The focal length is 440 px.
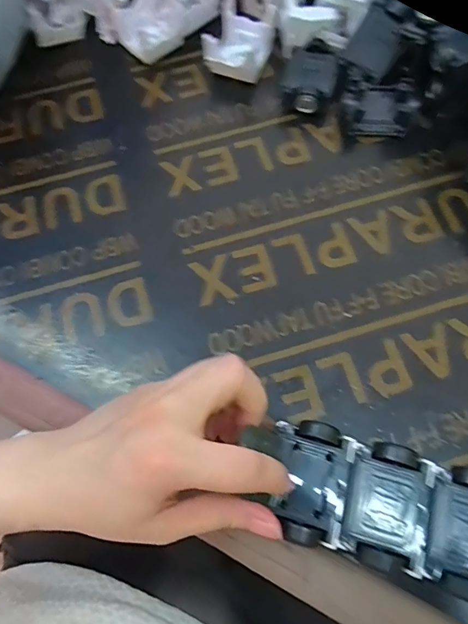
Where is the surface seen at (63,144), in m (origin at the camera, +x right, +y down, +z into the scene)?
(-0.146, -0.144, 0.372)

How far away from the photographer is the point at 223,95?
0.384m

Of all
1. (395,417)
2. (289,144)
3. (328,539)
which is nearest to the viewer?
(328,539)

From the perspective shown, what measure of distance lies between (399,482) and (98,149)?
1.092 ft

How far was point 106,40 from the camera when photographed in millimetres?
398

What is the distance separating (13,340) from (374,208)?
288 mm

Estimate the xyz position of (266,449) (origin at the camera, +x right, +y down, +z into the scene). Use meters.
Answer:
(0.017, 0.073, 0.233)

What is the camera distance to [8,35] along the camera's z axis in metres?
0.340

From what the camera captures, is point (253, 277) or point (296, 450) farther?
point (253, 277)

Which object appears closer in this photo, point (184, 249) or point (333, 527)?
point (333, 527)

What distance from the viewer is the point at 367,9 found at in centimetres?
34.4

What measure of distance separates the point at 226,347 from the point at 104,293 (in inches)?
3.96

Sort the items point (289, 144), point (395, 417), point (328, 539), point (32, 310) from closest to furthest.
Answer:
point (328, 539)
point (395, 417)
point (32, 310)
point (289, 144)

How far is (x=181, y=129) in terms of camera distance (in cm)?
36.8

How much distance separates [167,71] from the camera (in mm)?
389

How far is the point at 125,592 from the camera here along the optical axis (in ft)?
1.111

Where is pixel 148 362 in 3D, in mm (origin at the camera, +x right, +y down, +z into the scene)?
(-60, 35, 305)

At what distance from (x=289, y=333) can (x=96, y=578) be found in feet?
0.818

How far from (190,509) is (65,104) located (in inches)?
13.79

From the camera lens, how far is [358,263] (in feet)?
1.078

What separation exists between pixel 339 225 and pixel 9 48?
300 millimetres

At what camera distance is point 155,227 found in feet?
1.116

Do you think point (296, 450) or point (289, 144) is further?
point (289, 144)
